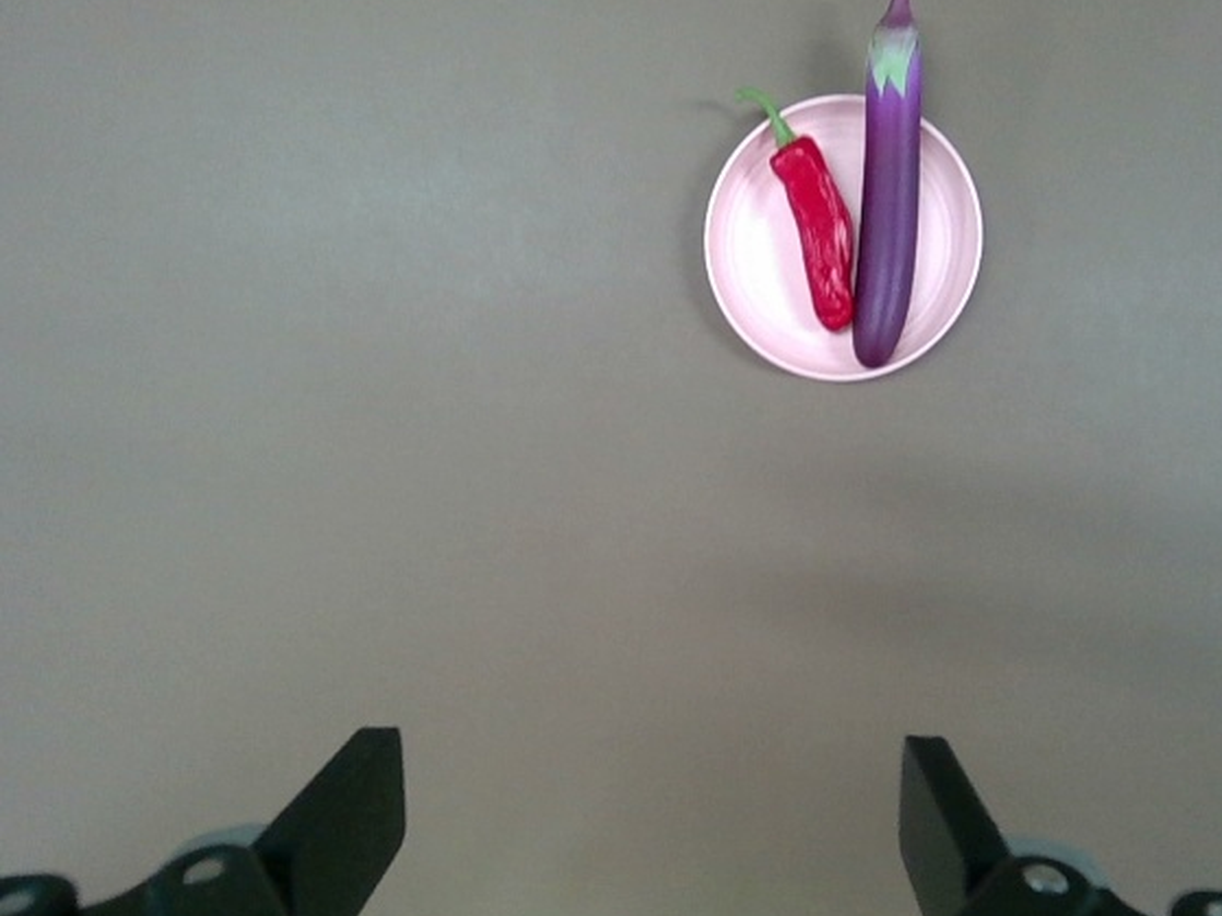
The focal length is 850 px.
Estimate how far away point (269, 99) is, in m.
0.609
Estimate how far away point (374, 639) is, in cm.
66.9
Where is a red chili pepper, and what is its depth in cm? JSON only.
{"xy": [799, 165], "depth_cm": 57.6}
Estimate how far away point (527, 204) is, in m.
0.621
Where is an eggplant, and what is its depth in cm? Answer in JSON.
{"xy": [886, 252], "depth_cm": 57.6}
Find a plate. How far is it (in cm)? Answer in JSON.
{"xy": [750, 230], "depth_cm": 61.6}
